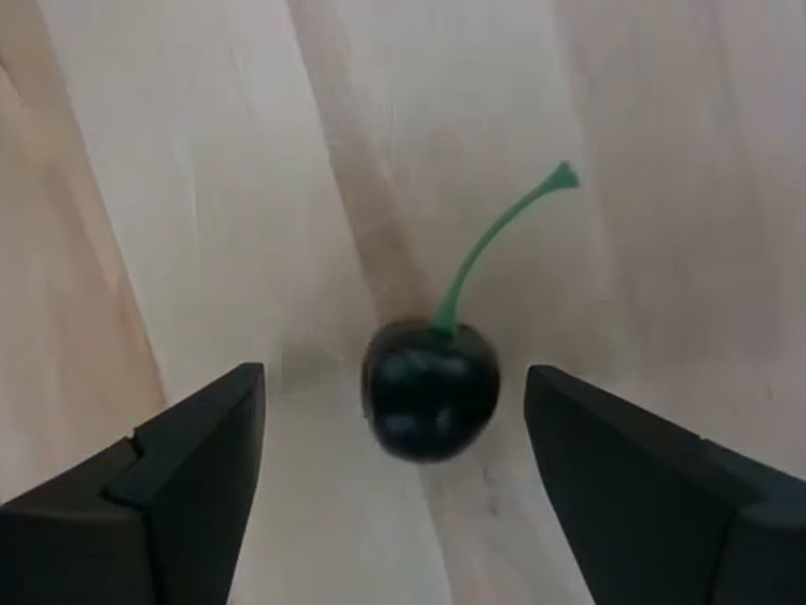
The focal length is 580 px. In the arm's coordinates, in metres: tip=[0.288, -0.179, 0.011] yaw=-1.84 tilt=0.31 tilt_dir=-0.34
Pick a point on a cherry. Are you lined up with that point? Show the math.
Cherry: pixel (429, 386)
Spot straight below the gripper: (394, 380)
Error right in the picture ≈ 0.008 m
Error up in the picture ≈ -0.001 m
Picture right, in the arm's axes = (cos(yaw), sin(yaw)) = (cos(-1.84), sin(-1.84)) = (-0.266, -0.964)
Picture up, in the arm's axes = (-sin(yaw), cos(yaw)) = (0.964, -0.266)
Move = error right · picture right + error up · picture up = 0.008 · (-0.266, -0.964) + (-0.001) · (0.964, -0.266) = (-0.003, -0.007) m
New position = tip + move = (0.288, -0.179) + (-0.003, -0.007) = (0.285, -0.186) m
Length of the move = √((-0.003)² + (-0.007)²) = 0.008 m
Lined up (within 0.02 m)? 0.008 < 0.02, so yes
